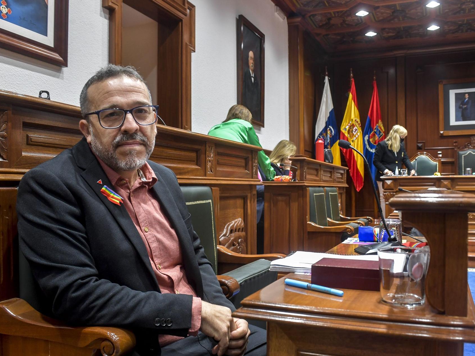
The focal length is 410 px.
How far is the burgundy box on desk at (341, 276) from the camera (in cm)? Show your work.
Edge pixels: (311, 272), (379, 276)
Physical span ~ 15.6 cm
Span in pixels = sqrt((379 - 311)**2 + (276 - 272)**2) = 68 px
Depth = focal length * physical span / span in pixels = 410 * 15.6 / 68 = 94.1 cm
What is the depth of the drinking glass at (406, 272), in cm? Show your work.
Edge pixels: (403, 246), (403, 305)
Physical span ~ 11.5 cm
Span in pixels = 305 - 246 = 59 px
Depth = focal length * physical span / span in pixels = 410 * 11.5 / 59 = 79.9 cm
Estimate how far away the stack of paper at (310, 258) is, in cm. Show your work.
Edge pixels: (270, 269), (377, 256)
Physical span ~ 31.7 cm
Span in pixels = sqrt((377 - 270)**2 + (269 - 256)**2) = 108 px
Depth = focal length * physical span / span in pixels = 410 * 31.7 / 108 = 120.3 cm
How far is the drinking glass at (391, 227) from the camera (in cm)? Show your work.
Edge pixels: (378, 230), (402, 230)
Physical span ~ 8.6 cm
Span in pixels = 402 - 378 = 24 px
Depth = focal length * physical span / span in pixels = 410 * 8.6 / 24 = 146.9 cm
